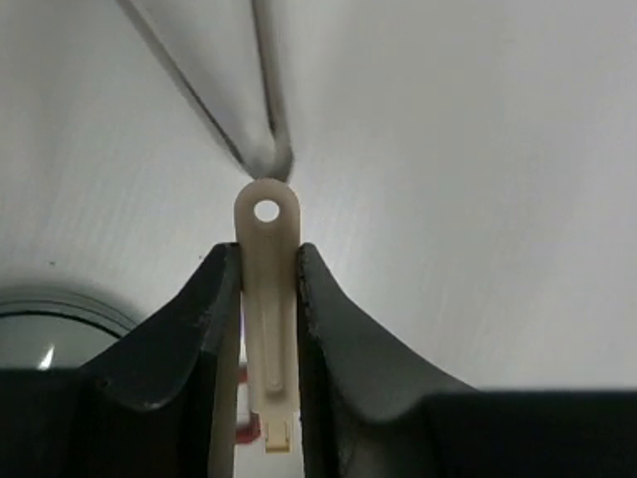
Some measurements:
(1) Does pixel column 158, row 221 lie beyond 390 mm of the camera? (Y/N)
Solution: N
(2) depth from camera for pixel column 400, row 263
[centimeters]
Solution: 33.6 cm from the camera.
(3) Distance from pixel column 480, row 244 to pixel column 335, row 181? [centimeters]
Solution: Roughly 8.9 cm in a straight line.
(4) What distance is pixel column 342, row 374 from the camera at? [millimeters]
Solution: About 79 mm.
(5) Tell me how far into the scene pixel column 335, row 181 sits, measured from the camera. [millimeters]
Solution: Depth: 313 mm.
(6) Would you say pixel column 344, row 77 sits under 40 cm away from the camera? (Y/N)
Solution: Y
